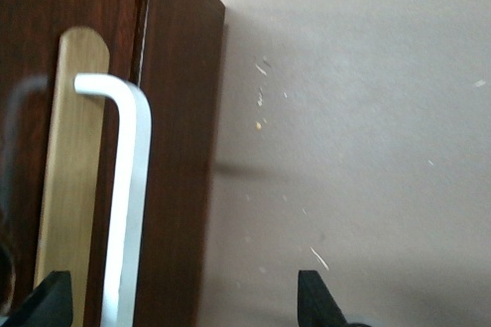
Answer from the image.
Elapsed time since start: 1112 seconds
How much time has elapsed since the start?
1112 seconds
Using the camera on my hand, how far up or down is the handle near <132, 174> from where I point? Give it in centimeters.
5.1 up
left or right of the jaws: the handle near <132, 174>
left
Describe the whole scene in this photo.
A dark brown wooden panel with a silvery handle on a brass-coloured plate fills the left side. To its right is a plain greyish surface with a few pale specks and scratches. Dark gripper fingertips show along the bottom edge.
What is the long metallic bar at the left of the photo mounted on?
It is mounted on a brass-coloured plate on a dark brown wooden surface.
